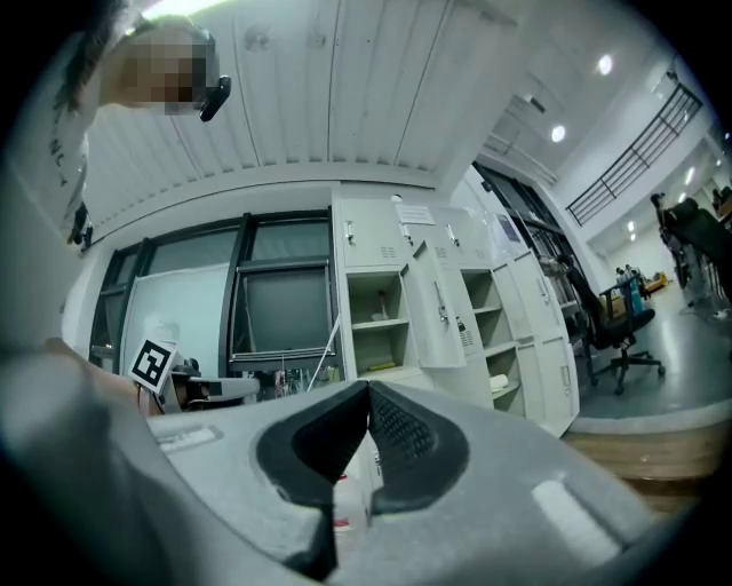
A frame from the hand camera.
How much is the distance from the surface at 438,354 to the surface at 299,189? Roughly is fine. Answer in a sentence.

From the surface at 438,354 to the surface at 299,189 it is 186 centimeters.

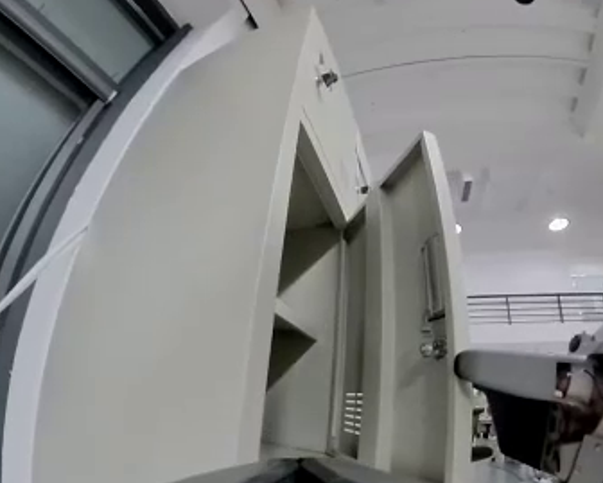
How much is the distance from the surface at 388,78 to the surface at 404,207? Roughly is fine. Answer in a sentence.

From the surface at 388,78 to the surface at 404,207 it is 179 centimeters.

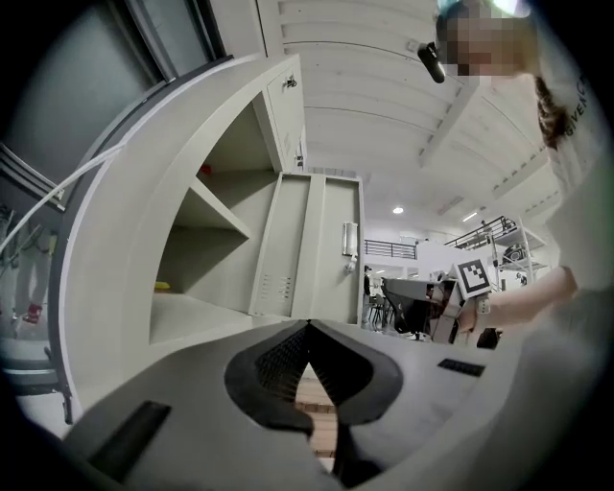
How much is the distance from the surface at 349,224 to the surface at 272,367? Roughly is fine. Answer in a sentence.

From the surface at 349,224 to the surface at 272,367 it is 37 centimeters.

